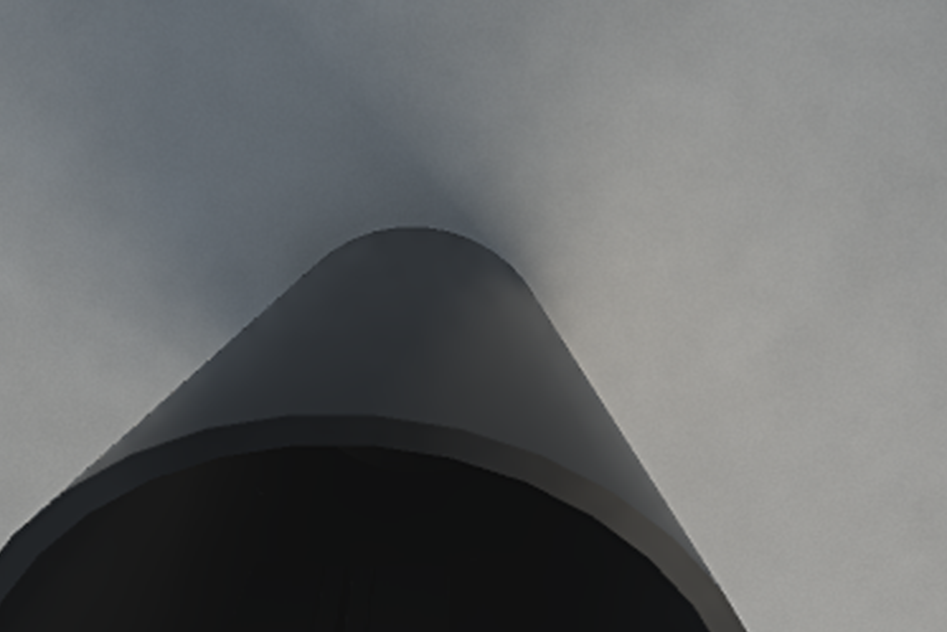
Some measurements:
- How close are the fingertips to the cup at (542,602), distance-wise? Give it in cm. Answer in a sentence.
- Measured at the fingertips, my distance to the cup at (542,602) is 5.3 cm.
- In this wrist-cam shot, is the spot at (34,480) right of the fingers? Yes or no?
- No
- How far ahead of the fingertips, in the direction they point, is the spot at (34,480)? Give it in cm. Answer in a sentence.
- Moving straight along its axis, the tool tip reaches the level of the spot at (34,480) after 8.7 cm.
